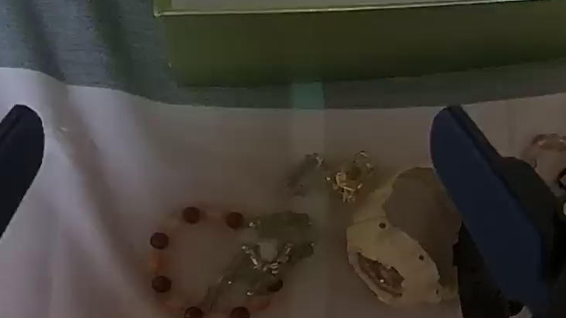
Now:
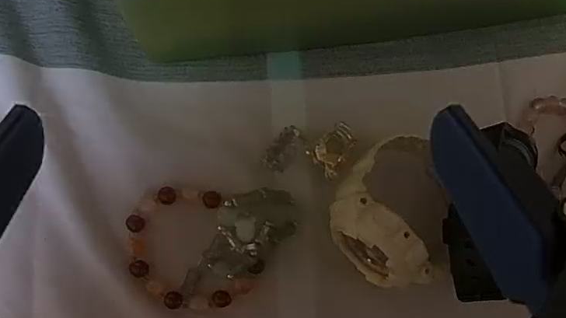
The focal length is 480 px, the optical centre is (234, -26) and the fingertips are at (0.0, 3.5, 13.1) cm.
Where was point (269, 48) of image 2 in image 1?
[294, 79]
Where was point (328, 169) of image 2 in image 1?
[347, 195]
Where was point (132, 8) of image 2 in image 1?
[170, 35]
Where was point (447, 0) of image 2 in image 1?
[464, 42]
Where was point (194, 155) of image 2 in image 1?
[218, 178]
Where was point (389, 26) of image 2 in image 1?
[408, 63]
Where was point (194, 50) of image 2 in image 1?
[225, 77]
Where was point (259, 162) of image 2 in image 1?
[280, 186]
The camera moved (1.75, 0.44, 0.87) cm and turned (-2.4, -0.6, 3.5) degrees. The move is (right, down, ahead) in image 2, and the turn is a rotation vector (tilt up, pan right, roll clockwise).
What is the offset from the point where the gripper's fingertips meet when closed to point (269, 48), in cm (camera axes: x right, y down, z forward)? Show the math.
In image 1: (294, 79)
Lens distortion: small
Without the rotation = (294, 79) rotated by (2.4, 0.6, -3.5) degrees = (304, 54)
Parallax in x = 304 − 269 = 35 px
Pixels from centre = 304 − 234 = 70 px
Depth = (focal length × move right − pixels from centre × move ahead) / parallax = (480 × 1.75 − 70 × 0.87) / 35 = (840 − 60.9) / 35 = 779.1 / 35 = 22.3 cm
Right of the camera = (x − centre x) × depth / focal length = (269 − 234) × 22.3 / 480 = 1.6 cm
Down from the camera = (y − centre y) × depth / focal length = (48 − (-26)) × 22.3 / 480 = 3.4 cm
From the fingertips = (right, down, depth) − fingertips = (1.6, 3.4, 22.3) − (0.0, 3.5, 13.1) = (1.6, -0.1, 9.2) cm
Would closing now pinch that exact spot? no
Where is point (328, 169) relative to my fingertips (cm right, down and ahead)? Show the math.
In image 1: (347, 195)
Lens distortion: too large to triangulate
Depth by eye ≈ 19.1 cm
Right of the camera ≈ 4.0 cm
Down from the camera ≈ 8.4 cm
From the fingertips = (right, down, depth) − fingertips = (4.0, 8.4, 19.1) − (0.0, 3.5, 13.1) = (4.0, 4.9, 6.0) cm
Would closing now pinch that exact spot? no
